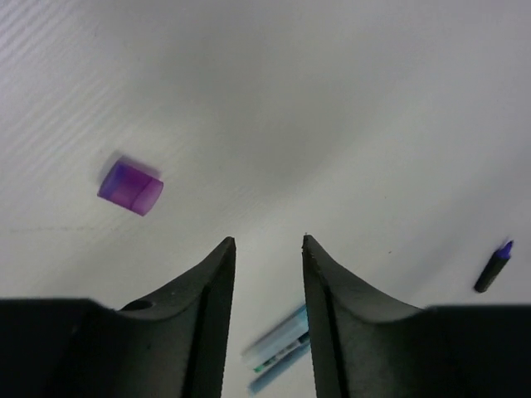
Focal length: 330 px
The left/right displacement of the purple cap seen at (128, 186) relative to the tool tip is 8 centimetres left.
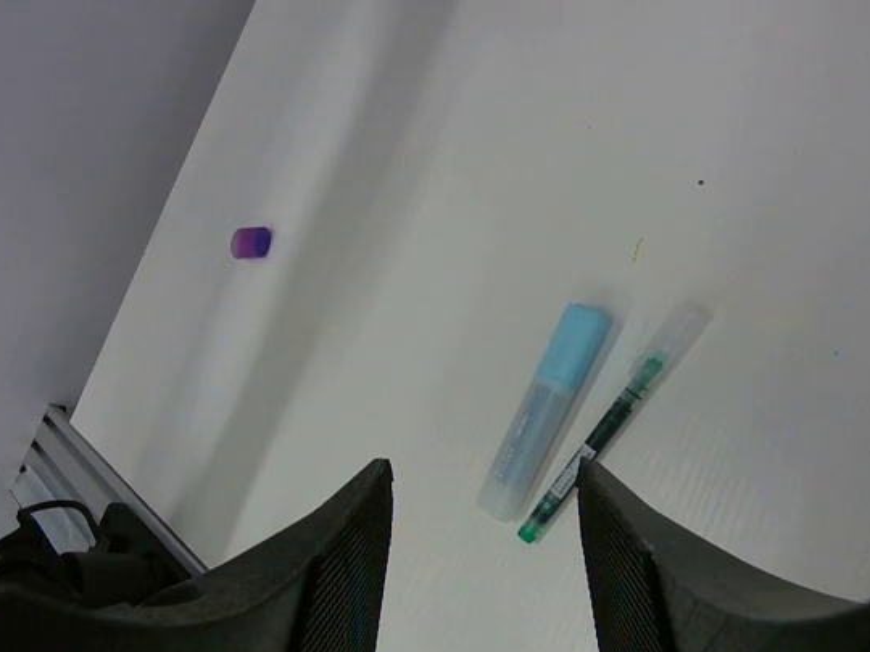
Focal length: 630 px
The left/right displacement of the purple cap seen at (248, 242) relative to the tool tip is 19 centimetres left.
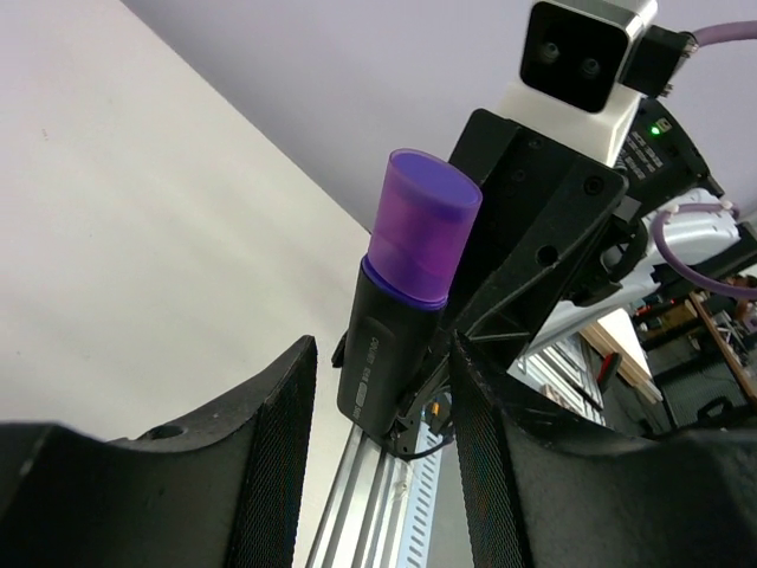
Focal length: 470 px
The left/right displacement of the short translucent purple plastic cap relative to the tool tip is 1 centimetre right.
